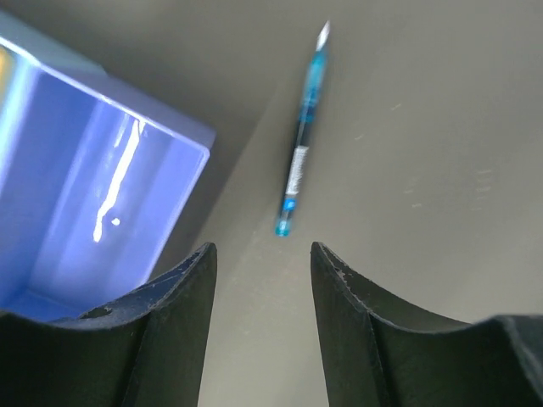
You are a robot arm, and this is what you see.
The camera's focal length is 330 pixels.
To grasp the dark teal pen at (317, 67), the jaws have to slide right.
Looking down the gripper's axis, the fingertips are behind the dark teal pen by 10.8 cm.
